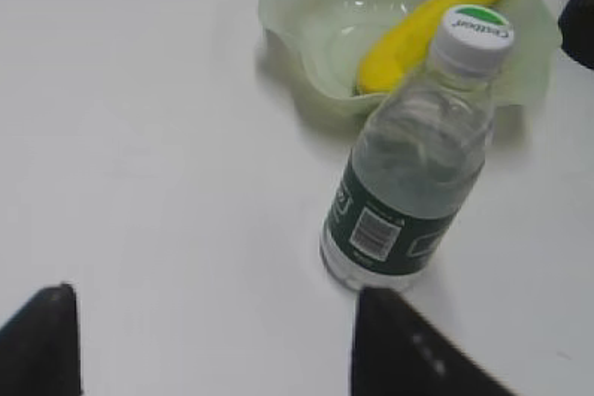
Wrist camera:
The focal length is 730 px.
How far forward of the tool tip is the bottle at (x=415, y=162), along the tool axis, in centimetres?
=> 21.3 cm
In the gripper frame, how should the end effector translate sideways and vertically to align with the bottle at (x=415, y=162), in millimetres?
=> right 95 mm, then down 54 mm
